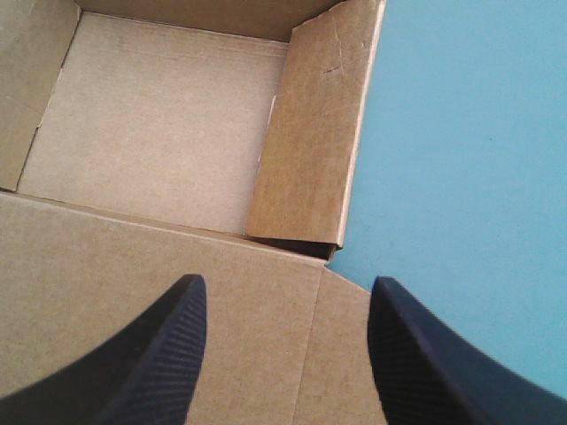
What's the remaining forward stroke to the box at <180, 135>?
26.0 cm from the fingertips.
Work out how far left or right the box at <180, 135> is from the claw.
Maybe 8.8 cm left.
